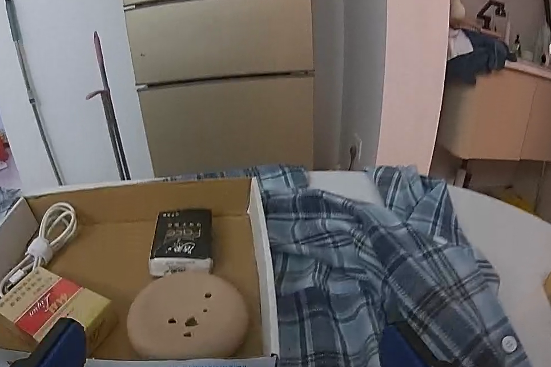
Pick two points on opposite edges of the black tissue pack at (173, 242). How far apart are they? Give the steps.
Real size: about 4.8 cm
Opposite edges: (152, 243), (212, 241)
Size in the image = sqrt((212 - 152)^2 + (243 - 241)^2) = 60 px
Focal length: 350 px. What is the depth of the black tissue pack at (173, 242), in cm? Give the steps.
Depth = focal length * real size / size in the image = 350 * 4.8 / 60 = 28.0 cm
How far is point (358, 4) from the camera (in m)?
1.068
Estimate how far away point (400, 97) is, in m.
1.019
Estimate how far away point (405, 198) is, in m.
0.323
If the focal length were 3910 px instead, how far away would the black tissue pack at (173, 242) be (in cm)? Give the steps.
Depth = focal length * real size / size in the image = 3910 * 4.8 / 60 = 312.8 cm
